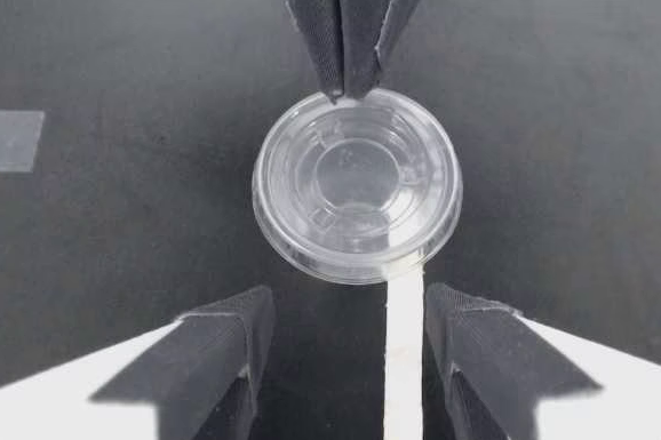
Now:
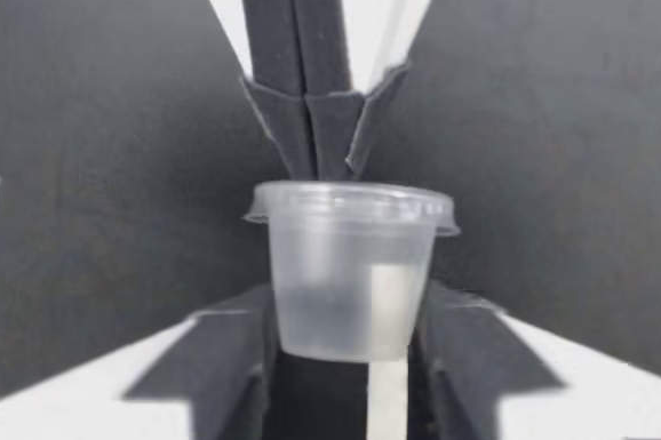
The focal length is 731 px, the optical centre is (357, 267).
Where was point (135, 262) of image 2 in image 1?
[169, 190]
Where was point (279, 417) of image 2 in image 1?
[300, 332]
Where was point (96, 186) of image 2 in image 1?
[134, 122]
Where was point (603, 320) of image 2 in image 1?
[603, 252]
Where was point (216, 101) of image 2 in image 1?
[246, 47]
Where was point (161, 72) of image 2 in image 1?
[196, 21]
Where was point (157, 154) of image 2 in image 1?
[190, 95]
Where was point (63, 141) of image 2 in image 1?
[104, 80]
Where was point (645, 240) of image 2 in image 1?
[645, 181]
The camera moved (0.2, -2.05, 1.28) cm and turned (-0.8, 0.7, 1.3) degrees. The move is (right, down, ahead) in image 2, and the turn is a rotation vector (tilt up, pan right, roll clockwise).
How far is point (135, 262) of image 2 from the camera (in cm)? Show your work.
Same point in image 1: (169, 190)
Lens distortion: small
Corrected for the turn = (169, 190) rotated by (0.8, -0.7, -1.3) degrees = (157, 184)
Parallax in y = 184 - 262 = -78 px
Pixels from centre = 184 - 267 = -83 px
Depth = (focal length * move down - pixels from centre * move ahead) / parallax = (731 * (-2.05) - (-83) * 1.28) / (-78) = (-1498.55 - (-106.24)) / (-78) = -1392.31 / (-78) = 17.9 cm
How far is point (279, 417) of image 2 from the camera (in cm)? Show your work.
Same point in image 1: (300, 332)
Lens distortion: small
Corrected for the turn = (300, 332) rotated by (0.8, -0.7, -1.3) degrees = (292, 323)
Parallax in y = 323 - 417 = -94 px
Pixels from centre = 323 - 267 = 56 px
Depth = (focal length * move down - pixels from centre * move ahead) / parallax = (731 * (-2.05) - 56 * 1.28) / (-94) = (-1498.55 - 71.68) / (-94) = -1570.23 / (-94) = 16.7 cm
